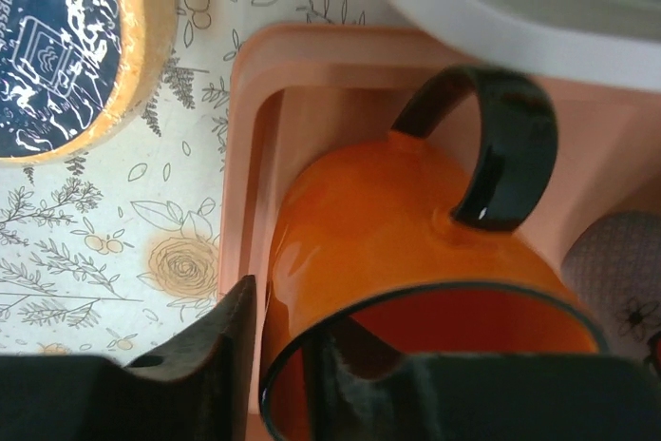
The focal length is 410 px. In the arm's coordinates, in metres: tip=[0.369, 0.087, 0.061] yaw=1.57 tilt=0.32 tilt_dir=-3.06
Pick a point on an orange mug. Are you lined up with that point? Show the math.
Orange mug: at (386, 219)
Where the gripper would land: (280, 232)
Error right in the picture: about 0.029 m
Error up in the picture: about 0.041 m
Picture right, in the arm's axes = (cos(yaw), sin(yaw)) = (cos(1.57), sin(1.57)) = (0.001, 1.000)
Picture up, in the arm's axes = (-sin(yaw), cos(yaw)) = (-1.000, 0.001)
Move = error right * picture right + error up * picture up = 0.029 * (0.001, 1.000) + 0.041 * (-1.000, 0.001) = (-0.041, 0.029) m
Goal = tip + move = (0.369, 0.087) + (-0.041, 0.029) = (0.328, 0.116) m
Distance to move = sqrt((-0.041)^2 + 0.029^2) = 0.050 m
Lined up (within 0.02 m)? 0.050 >= 0.02, so no
